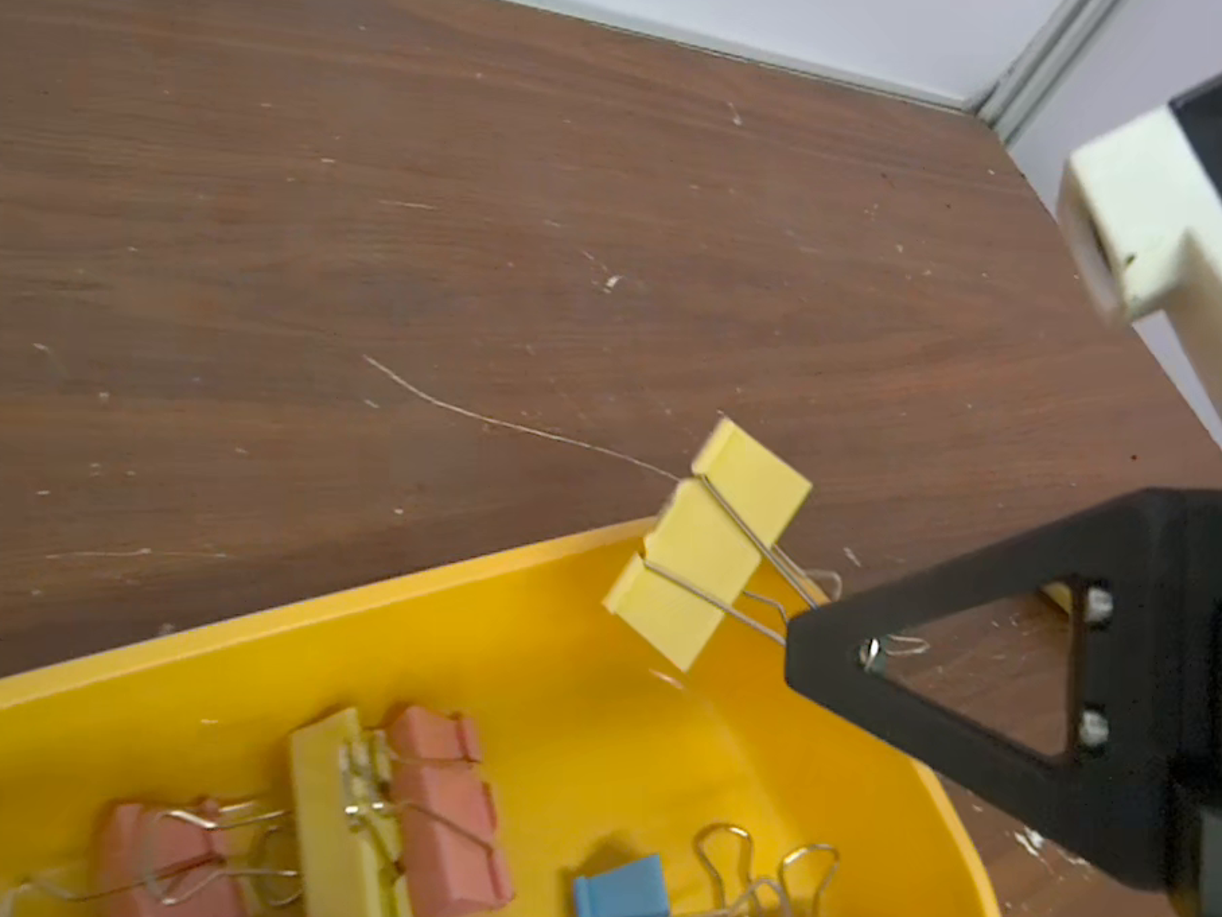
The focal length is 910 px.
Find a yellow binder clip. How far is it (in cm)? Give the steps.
Pixel: (708, 543)
Endpoints: (662, 654), (799, 474)
Apparent size = sqrt((799 - 662)^2 + (654 - 474)^2) = 226 px
Real size: about 5.3 cm
Depth = focal length * real size / apparent size = 910 * 5.3 / 226 = 21.3 cm
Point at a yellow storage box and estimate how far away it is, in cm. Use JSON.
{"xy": [6, 781], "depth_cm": 17.7}
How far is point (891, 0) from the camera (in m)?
0.628
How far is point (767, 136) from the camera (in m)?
0.553
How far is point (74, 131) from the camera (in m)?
0.322
